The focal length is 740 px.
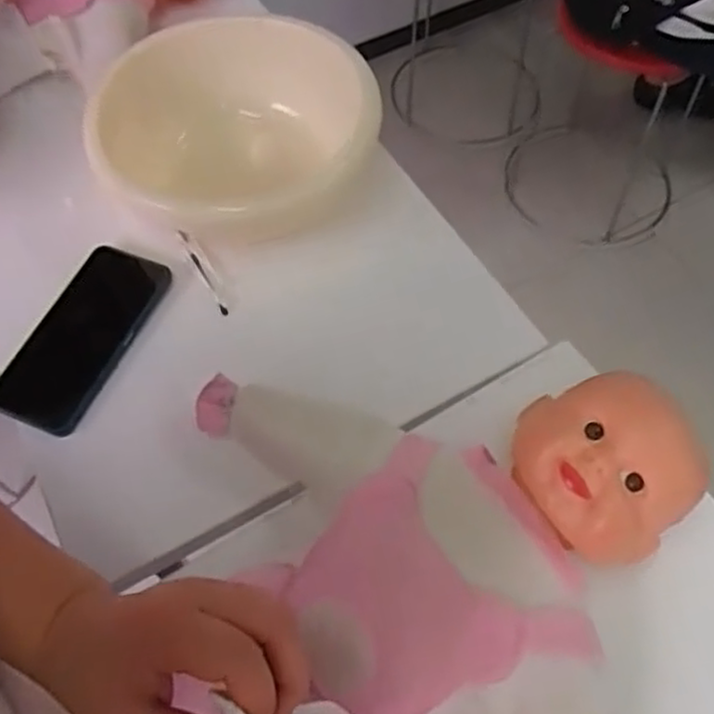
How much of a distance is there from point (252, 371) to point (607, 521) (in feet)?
0.97

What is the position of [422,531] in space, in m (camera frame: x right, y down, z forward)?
(0.038, 0.102, 0.437)

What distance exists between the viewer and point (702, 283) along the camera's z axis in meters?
1.59

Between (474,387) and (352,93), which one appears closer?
(474,387)

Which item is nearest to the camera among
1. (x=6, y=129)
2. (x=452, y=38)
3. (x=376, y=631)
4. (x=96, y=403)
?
(x=376, y=631)

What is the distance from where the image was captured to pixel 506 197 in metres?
1.67

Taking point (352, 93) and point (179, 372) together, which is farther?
point (352, 93)

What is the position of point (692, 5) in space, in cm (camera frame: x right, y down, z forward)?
(51.8, -54.4, 111.5)

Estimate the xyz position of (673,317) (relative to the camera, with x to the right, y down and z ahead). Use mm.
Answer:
(686, -86, 1596)

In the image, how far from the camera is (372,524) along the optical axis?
17.77 inches

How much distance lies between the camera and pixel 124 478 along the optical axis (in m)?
0.56

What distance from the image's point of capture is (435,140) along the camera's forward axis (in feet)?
5.70

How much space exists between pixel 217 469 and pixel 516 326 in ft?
0.88

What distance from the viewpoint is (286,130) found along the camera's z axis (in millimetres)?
714

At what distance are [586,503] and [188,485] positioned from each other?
0.935 feet

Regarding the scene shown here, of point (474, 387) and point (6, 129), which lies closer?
point (474, 387)

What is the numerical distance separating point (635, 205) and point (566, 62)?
393mm

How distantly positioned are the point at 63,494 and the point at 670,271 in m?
1.40

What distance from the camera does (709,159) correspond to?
1739mm

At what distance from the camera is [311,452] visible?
1.768ft

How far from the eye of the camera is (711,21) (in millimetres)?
1125

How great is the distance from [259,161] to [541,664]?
0.50m

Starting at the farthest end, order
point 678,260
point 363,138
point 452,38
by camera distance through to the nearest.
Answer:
point 452,38 > point 678,260 > point 363,138
